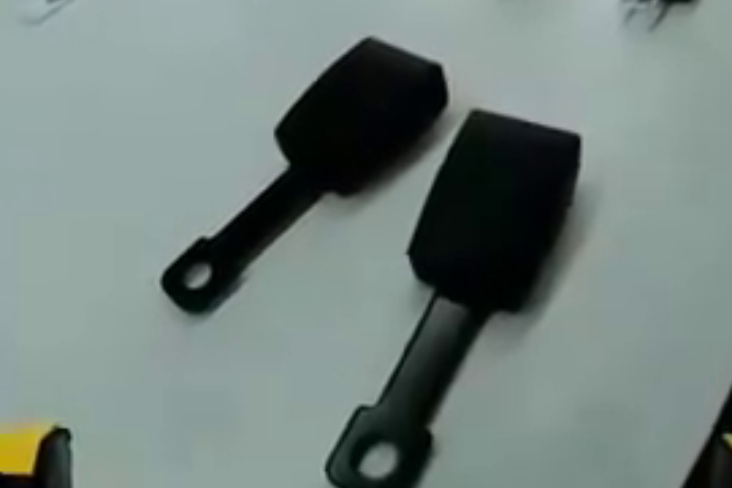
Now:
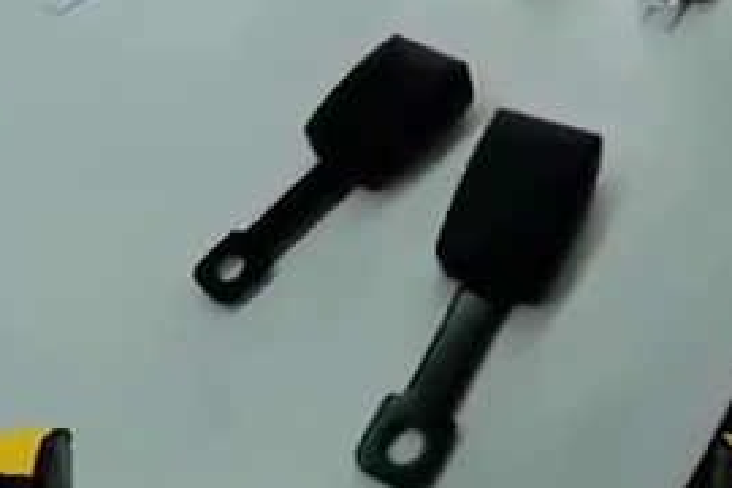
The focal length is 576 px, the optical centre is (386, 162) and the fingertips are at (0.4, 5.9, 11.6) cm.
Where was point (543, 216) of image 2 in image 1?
[519, 220]
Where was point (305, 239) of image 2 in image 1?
[273, 246]
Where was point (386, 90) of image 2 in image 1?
[357, 93]
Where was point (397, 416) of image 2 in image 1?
[369, 428]
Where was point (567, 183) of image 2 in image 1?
[545, 185]
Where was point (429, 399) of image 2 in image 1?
[403, 411]
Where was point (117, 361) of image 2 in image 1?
[86, 370]
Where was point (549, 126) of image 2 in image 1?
[525, 126]
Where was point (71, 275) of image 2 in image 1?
[42, 282]
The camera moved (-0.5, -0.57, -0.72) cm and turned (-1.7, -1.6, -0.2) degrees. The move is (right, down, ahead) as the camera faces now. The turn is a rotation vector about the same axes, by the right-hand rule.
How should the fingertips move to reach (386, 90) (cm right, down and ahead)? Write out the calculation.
Same point in image 1: (357, 93)
Lens distortion: too large to triangulate
Depth ≈ 27.4 cm
Right of the camera = (x - centre x) * depth / focal length = (386 - 386) * 27.4 / 576 = 0.0 cm
Down from the camera = (y - centre y) * depth / focal length = (90 - 162) * 27.4 / 576 = -3.4 cm
From the fingertips = (right, down, depth) - fingertips = (0.0, -3.4, 27.4) - (0.4, 5.9, 11.6) = (-0.4, -9.3, 15.8) cm
Would closing now pinch that exact spot? no
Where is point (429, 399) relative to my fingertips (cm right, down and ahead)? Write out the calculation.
Same point in image 1: (403, 411)
Lens distortion: too large to triangulate
Depth ≈ 19.6 cm
Right of the camera ≈ 1.6 cm
Down from the camera ≈ 8.6 cm
From the fingertips = (right, down, depth) - fingertips = (1.6, 8.6, 19.6) - (0.4, 5.9, 11.6) = (1.2, 2.7, 8.0) cm
Would closing now pinch that exact spot? no
